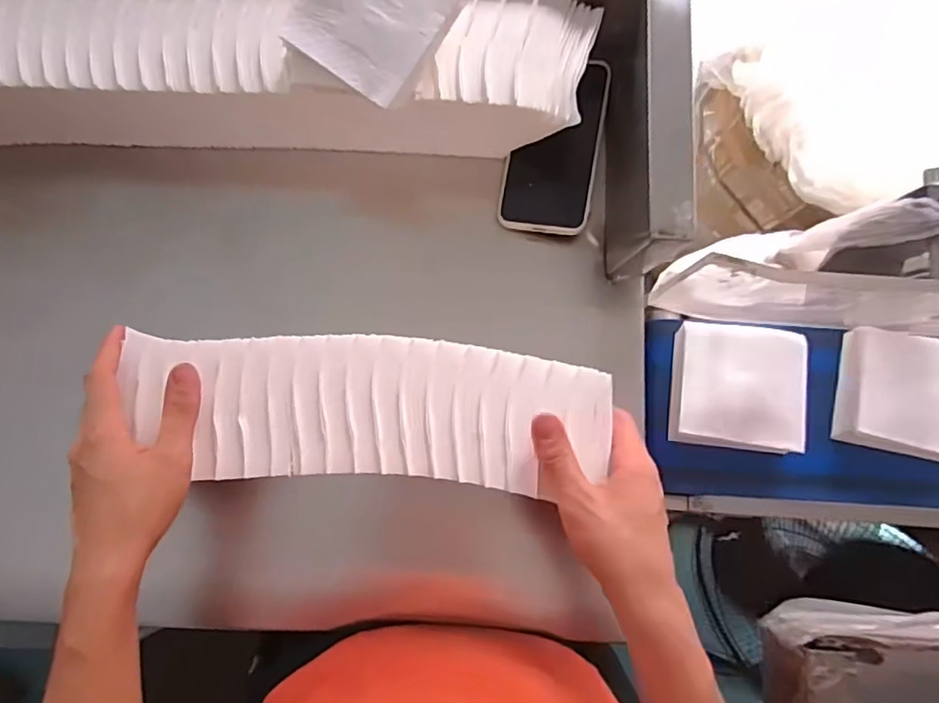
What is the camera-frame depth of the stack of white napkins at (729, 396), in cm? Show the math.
Edge pixels: (670, 387), (806, 387)
True size parallel to the image plane: about 10.7 cm
Size in the image = 806 - 670 = 136 px
Focal length: about 590 px
Depth = focal length * true size / size in the image = 590 * 10.7 / 136 = 46.4 cm
